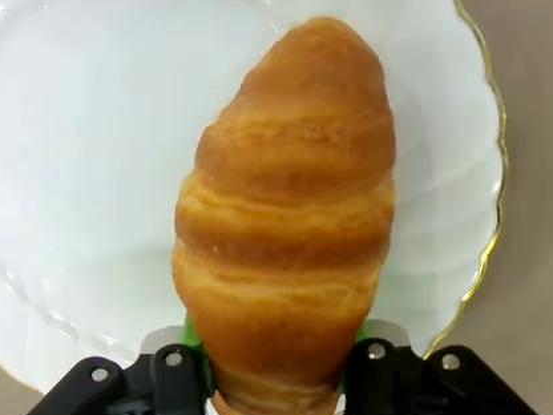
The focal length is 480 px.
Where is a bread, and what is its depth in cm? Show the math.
Pixel: (285, 226)
Endpoints: (179, 199), (384, 258)
Size in the image = sqrt((384 - 179)**2 + (258 - 199)**2) = 213 px
True size ~ 4.9 cm
Depth = focal length * true size / size in the image = 480 * 4.9 / 213 = 11.0 cm
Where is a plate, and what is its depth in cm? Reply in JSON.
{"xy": [27, 104], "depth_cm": 13.4}
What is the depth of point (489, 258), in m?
0.150
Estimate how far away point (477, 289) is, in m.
0.155
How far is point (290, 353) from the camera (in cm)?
10.4
